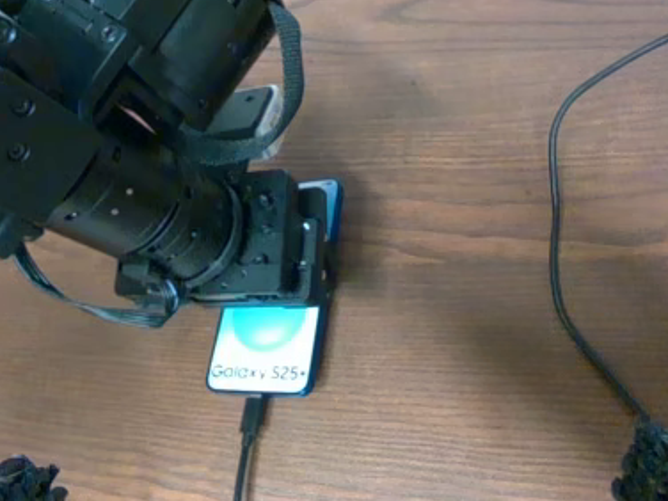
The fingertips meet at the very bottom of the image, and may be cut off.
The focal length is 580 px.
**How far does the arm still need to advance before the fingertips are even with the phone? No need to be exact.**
10 inches

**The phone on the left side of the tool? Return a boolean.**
True

